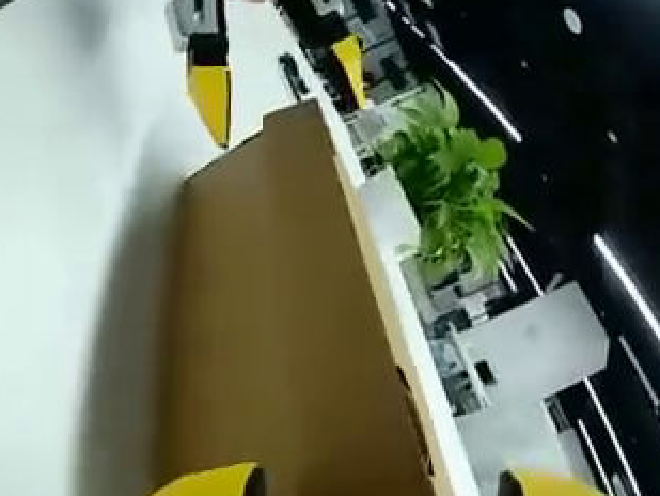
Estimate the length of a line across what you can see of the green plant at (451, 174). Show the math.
True span ~ 38.6 cm
Edges: (422, 95), (490, 275)
Span in pixels = sqrt((490 - 422)**2 + (275 - 95)**2) = 192 px
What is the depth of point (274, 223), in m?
0.229
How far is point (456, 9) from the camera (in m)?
4.747
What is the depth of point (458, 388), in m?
4.148
